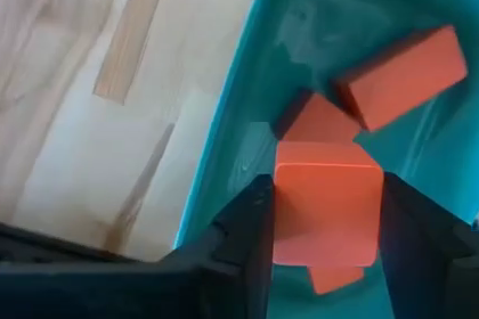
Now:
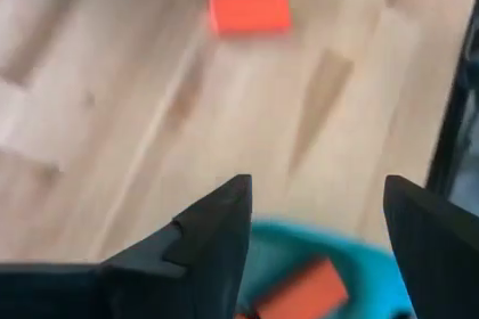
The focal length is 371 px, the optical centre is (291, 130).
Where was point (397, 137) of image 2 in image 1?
out of view
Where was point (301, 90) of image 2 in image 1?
out of view
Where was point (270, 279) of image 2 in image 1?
[360, 51]
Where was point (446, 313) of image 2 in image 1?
on the gripper
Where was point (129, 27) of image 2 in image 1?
out of view
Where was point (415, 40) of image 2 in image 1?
out of view
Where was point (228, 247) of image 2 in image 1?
on the gripper
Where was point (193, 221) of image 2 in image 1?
on the gripper
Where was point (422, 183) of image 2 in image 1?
out of view
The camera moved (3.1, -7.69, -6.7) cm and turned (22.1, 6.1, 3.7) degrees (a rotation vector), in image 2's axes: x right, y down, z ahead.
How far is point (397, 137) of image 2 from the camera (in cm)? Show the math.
Match in image 1: out of view, so can't triangulate
Depth by eye ≈ 33.4 cm
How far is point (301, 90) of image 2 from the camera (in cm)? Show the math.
Match in image 1: out of view, so can't triangulate
Depth by eye ≈ 31.1 cm
